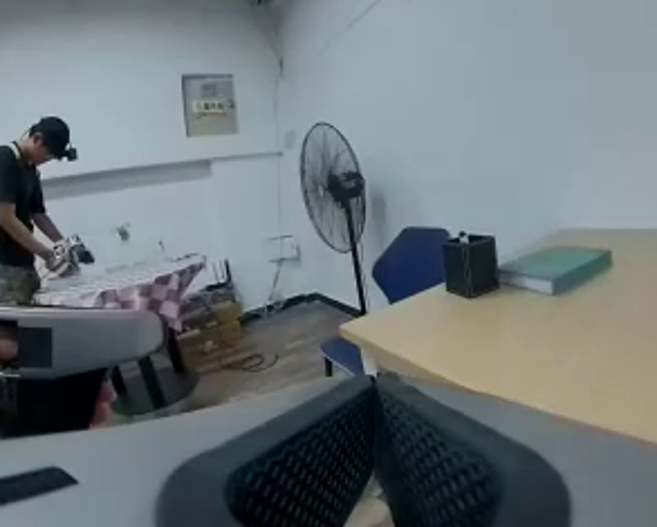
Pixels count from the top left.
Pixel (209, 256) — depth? 112.6 in
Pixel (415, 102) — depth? 61.4 in
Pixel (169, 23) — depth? 93.3 in
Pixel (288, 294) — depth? 125.0 in
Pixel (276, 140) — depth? 114.6 in
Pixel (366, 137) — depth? 78.0 in
